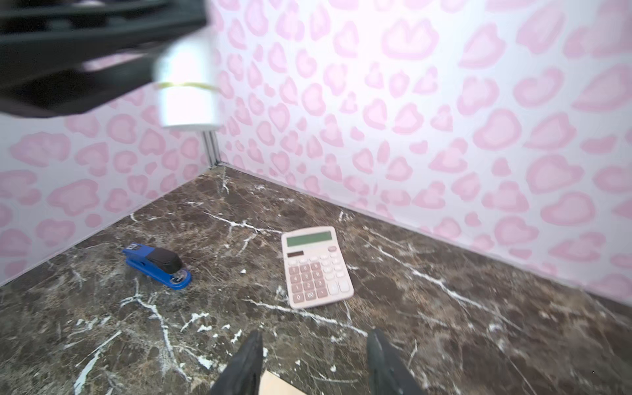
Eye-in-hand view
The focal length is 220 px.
In the picture, would the blue-and-black stapler seen at (157,267) be moved right or left to get to the pink-keyed calculator seen at (316,267)? -> right
do the fingertips overshoot the blue-and-black stapler seen at (157,267) when the gripper goes 52 cm forward? Reply YES or NO. -> YES
Along the gripper's pointing axis, does a displacement of 14 cm bring the fingertips beyond the plane level with the pink-keyed calculator seen at (316,267)? Reply YES or NO. -> NO
